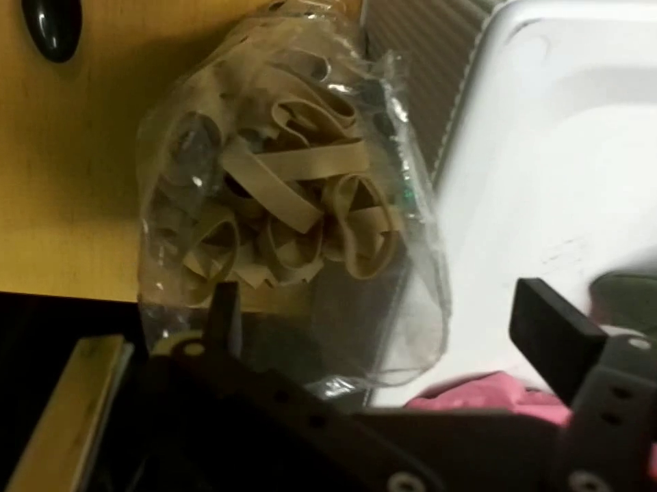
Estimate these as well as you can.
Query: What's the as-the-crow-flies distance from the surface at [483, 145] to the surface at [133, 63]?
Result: About 238 millimetres
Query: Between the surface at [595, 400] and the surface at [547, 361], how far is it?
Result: About 51 millimetres
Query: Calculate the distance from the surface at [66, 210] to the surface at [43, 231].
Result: About 32 millimetres
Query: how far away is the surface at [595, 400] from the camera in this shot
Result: About 91 millimetres
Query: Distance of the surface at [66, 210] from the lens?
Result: About 392 millimetres
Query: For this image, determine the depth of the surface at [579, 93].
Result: About 217 millimetres
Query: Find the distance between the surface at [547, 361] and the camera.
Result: About 140 millimetres
